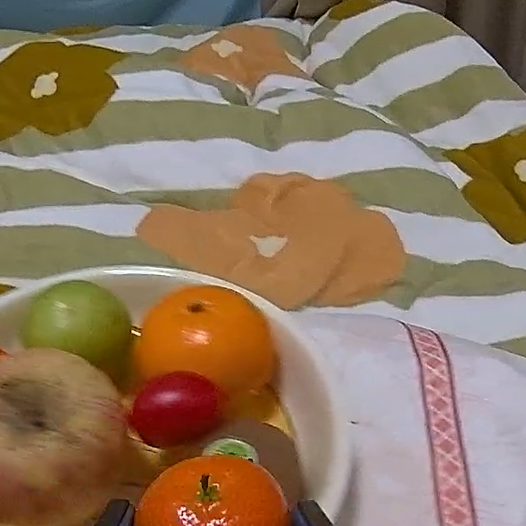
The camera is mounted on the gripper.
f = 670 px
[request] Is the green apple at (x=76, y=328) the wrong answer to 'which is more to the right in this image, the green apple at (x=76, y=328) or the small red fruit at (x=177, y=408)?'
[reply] Yes
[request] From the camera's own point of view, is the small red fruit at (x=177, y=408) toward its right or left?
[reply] Left
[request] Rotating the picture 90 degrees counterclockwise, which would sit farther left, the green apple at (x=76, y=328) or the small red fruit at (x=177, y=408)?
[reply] The green apple
